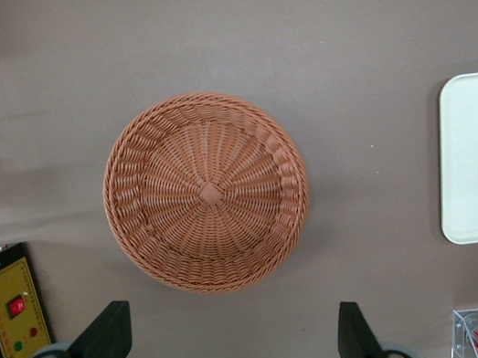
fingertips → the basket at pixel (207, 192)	394mm
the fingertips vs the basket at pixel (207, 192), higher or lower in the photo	lower
